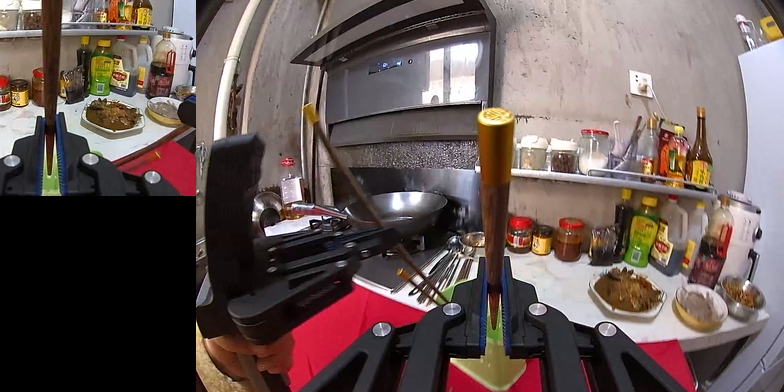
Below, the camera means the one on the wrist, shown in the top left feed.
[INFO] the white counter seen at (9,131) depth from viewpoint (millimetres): 558
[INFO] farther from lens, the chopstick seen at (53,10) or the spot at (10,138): spot at (10,138)
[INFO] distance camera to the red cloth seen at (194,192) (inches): 16.1
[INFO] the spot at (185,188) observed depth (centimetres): 42.2
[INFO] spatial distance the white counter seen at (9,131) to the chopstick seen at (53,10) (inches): 22.7
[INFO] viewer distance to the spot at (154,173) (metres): 0.080
